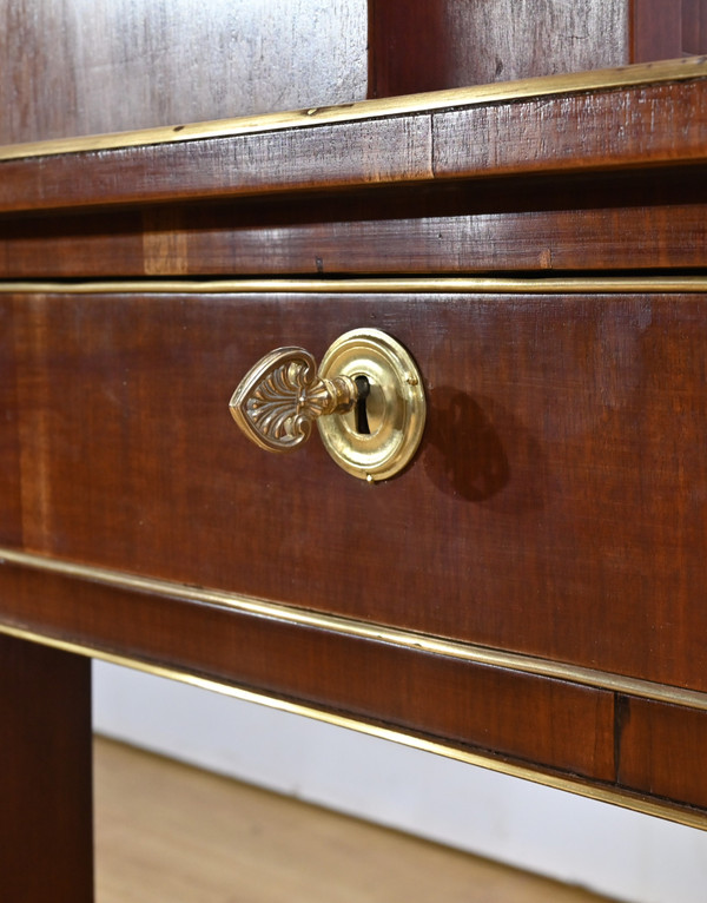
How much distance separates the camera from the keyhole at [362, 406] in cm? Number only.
46.4
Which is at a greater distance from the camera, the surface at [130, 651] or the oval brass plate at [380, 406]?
surface at [130, 651]
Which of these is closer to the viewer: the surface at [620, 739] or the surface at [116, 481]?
surface at [620, 739]
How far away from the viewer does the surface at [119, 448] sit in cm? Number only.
52.1
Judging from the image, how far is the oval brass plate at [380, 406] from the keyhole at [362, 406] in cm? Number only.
0.6
